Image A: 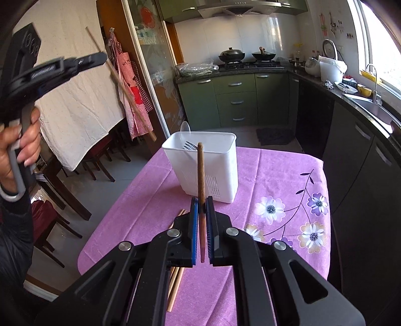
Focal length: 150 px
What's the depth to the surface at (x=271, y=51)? 1.48 metres
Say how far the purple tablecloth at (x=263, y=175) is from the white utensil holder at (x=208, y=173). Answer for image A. 0.18 metres
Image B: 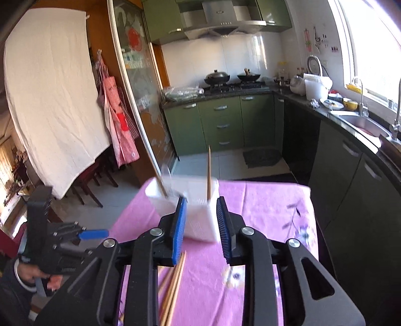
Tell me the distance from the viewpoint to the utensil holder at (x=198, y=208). 0.26 metres
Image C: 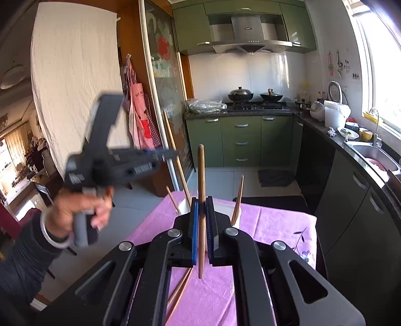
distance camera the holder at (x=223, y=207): 0.34 metres
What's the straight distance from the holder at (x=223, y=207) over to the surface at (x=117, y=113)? 0.29 metres
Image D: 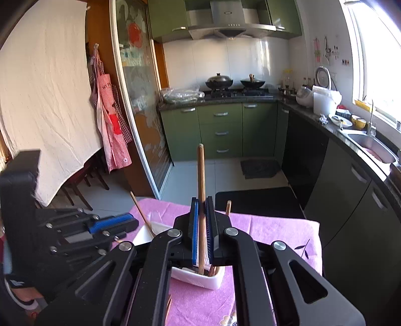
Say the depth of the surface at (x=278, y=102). 1.34 metres
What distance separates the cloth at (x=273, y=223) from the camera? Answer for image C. 0.44 metres
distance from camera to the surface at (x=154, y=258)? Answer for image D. 0.06 metres
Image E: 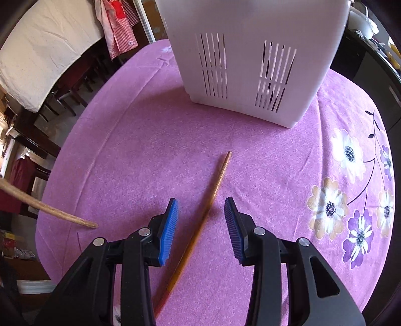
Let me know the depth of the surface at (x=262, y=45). 0.08 metres
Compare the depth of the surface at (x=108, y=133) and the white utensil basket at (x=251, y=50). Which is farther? The surface at (x=108, y=133)
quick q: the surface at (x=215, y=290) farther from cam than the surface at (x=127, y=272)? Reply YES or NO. YES
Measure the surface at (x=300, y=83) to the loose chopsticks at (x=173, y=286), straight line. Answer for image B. 1.53 metres
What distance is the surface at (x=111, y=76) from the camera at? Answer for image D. 0.88 metres
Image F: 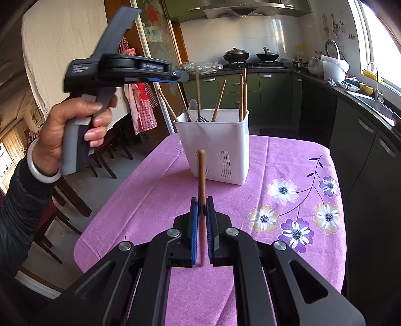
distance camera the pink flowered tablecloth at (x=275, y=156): 0.39 metres
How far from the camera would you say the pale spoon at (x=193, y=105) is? 0.33 metres
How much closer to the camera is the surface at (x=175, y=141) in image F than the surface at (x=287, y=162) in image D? 0.78 metres
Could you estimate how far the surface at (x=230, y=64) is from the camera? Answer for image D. 1.64 metres
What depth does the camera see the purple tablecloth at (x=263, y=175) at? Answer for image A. 0.39 metres
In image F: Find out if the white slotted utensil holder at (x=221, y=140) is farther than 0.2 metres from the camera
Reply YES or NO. YES
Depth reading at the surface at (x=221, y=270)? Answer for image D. 0.17 metres
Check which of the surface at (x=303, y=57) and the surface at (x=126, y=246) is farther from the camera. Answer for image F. The surface at (x=303, y=57)
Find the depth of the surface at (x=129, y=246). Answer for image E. 0.06 metres
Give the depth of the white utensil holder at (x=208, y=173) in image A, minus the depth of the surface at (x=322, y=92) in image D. -0.44 metres
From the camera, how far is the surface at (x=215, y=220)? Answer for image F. 0.09 metres
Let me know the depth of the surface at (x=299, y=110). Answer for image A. 1.21 metres
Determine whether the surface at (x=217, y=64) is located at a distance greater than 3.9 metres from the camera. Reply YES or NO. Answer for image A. NO
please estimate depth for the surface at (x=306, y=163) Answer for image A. 0.38 metres
